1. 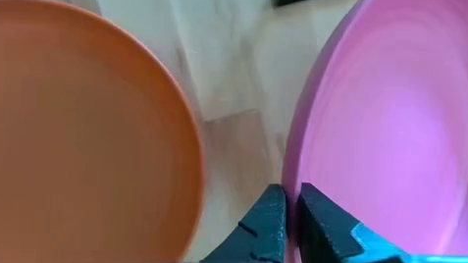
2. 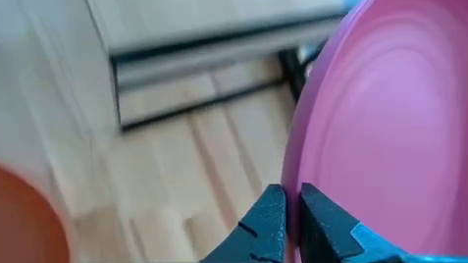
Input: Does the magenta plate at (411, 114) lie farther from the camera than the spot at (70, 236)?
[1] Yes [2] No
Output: 2
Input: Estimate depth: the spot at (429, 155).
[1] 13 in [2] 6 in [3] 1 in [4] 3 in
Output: 2
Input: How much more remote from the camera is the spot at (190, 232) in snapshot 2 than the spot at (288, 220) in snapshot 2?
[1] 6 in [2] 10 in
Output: 2
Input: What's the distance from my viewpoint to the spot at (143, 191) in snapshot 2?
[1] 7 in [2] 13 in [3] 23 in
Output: 2
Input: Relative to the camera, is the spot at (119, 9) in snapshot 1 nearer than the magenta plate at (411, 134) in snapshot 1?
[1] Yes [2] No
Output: 2
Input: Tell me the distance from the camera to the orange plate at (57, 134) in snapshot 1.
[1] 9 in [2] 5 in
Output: 1
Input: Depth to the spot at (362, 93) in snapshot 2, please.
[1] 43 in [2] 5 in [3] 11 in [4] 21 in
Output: 2
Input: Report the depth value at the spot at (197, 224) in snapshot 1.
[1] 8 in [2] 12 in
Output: 1
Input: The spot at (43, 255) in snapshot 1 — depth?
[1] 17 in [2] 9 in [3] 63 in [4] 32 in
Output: 2
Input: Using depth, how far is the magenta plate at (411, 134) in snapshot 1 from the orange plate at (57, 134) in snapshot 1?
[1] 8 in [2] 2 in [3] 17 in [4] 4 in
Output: 1
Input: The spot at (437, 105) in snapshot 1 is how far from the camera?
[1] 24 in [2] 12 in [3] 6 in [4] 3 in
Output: 3
